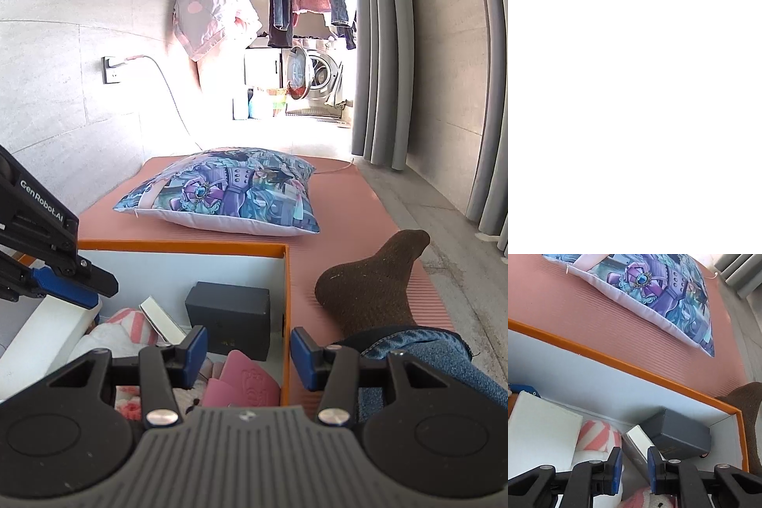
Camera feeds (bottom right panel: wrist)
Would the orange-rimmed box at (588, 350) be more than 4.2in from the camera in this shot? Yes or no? yes
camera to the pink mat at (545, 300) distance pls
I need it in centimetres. 34.8cm
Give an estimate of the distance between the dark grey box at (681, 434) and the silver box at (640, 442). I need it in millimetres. 58mm
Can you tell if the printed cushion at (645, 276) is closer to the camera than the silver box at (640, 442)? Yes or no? no
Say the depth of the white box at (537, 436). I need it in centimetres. 16.0cm
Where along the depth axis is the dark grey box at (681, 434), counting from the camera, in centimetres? 24.6cm
